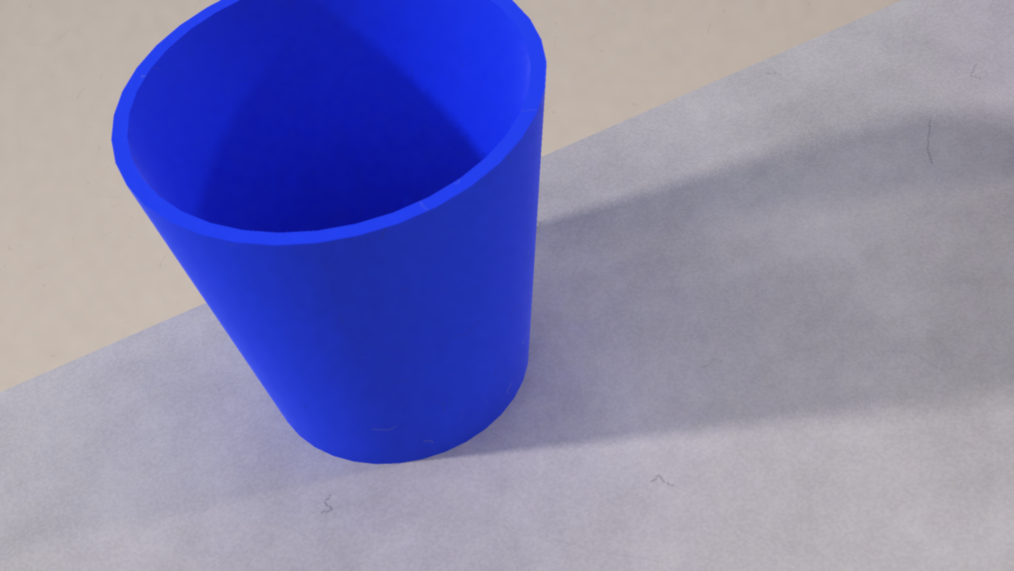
What's the camera's distance to the cup located at 342,149? Tell me briefly. Answer: 33.2 centimeters or so.
So how far away from us is pixel 704,471 in this picture? Tell me briefly. Answer: About 30.6 centimeters from the camera.
pixel 403,406 vs pixel 17,211, which is further away
Answer in a sentence. Answer: It's pixel 17,211.
Need depth of pixel 482,165 from the camera. Answer in a sentence. Answer: The depth is 26.1 centimeters.
